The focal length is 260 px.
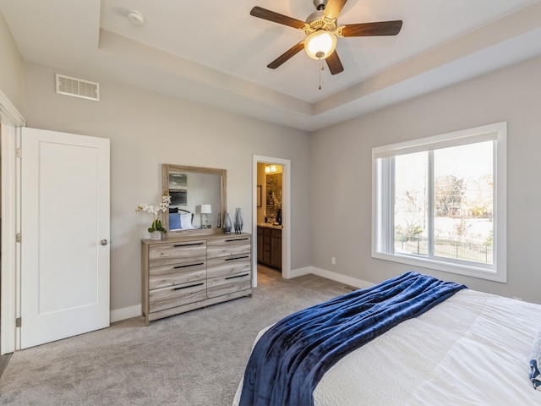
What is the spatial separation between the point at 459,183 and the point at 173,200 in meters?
3.63

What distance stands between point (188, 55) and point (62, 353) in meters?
3.18

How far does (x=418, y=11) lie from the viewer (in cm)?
219

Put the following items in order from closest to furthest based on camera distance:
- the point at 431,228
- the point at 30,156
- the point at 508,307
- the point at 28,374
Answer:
the point at 508,307 → the point at 28,374 → the point at 30,156 → the point at 431,228

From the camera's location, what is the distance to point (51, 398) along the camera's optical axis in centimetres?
182

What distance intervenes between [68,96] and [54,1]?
1.16 metres

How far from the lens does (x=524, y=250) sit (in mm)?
2631

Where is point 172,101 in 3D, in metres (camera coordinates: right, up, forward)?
(-1.30, 1.34, 3.44)

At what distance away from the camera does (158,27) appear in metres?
2.39

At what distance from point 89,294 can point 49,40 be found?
2.45 m

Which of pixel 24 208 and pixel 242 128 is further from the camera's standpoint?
pixel 242 128

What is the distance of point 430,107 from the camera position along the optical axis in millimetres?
3328

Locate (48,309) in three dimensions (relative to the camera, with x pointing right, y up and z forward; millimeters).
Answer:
(-2174, -1048, 2537)

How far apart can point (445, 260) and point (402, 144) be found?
162 centimetres

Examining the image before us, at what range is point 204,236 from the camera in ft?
11.4

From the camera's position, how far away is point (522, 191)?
2633 mm

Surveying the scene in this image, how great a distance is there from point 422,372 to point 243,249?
2.78m

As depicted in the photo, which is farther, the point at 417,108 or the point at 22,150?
the point at 417,108

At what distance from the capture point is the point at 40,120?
2.65 metres

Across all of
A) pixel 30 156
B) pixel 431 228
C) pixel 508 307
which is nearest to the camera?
pixel 508 307

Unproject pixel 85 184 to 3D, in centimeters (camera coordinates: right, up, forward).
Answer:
(-194, 19, 271)

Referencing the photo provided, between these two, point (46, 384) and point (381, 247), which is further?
point (381, 247)

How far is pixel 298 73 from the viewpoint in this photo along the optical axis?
3189 mm
